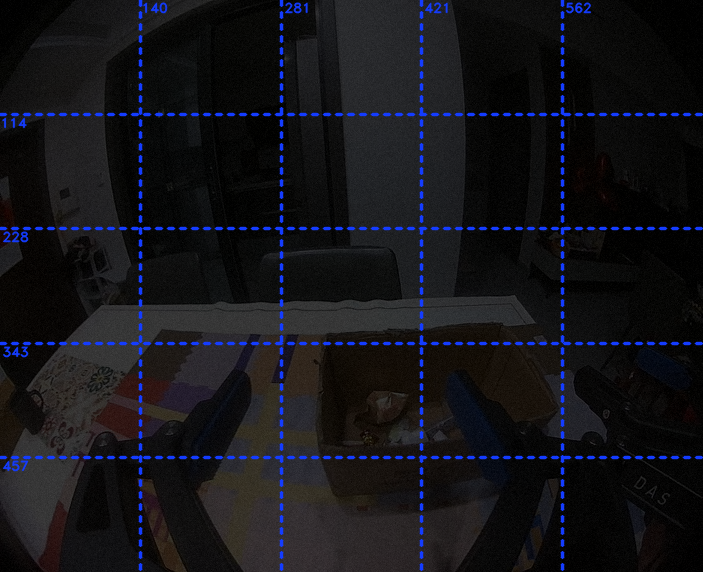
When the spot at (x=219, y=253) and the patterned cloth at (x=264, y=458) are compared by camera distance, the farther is the spot at (x=219, y=253).
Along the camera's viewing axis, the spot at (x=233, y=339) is 0.6 meters out.
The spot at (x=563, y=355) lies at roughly 1.3 meters from the camera.
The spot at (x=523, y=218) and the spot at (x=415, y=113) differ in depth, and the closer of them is the spot at (x=415, y=113).
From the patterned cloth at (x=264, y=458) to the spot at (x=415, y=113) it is 1.3 meters.
